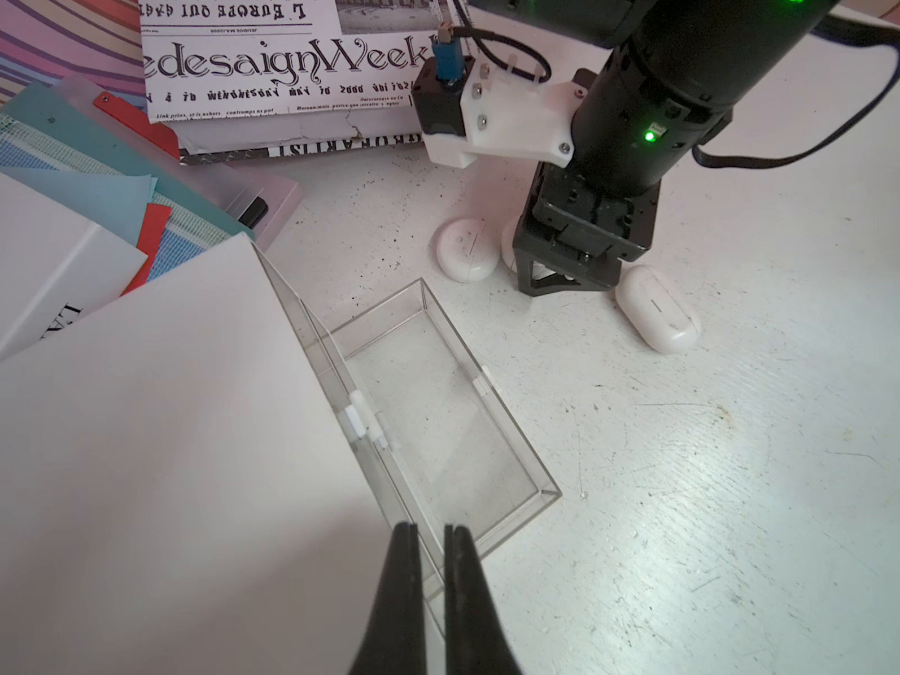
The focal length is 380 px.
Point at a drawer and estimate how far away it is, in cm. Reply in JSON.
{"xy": [436, 411], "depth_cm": 26.7}
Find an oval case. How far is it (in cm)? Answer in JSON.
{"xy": [656, 308], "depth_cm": 27.0}
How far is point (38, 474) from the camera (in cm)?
12.0
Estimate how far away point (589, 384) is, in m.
0.273
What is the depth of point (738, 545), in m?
0.238
